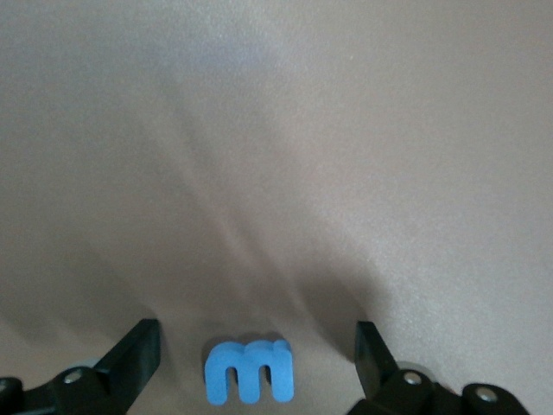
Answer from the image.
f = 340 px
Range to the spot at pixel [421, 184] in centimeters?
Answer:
13.7 cm.
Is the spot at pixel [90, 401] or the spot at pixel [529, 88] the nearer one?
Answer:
The spot at pixel [90, 401].
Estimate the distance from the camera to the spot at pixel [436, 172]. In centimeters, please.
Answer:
13.6 cm.
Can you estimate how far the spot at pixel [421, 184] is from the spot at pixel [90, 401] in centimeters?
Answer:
13.4 cm.
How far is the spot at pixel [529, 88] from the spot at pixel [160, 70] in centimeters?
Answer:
14.7 cm.
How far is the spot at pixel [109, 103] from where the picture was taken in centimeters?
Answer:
13.2 cm.
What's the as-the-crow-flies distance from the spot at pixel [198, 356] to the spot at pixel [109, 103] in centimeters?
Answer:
11.0 cm.
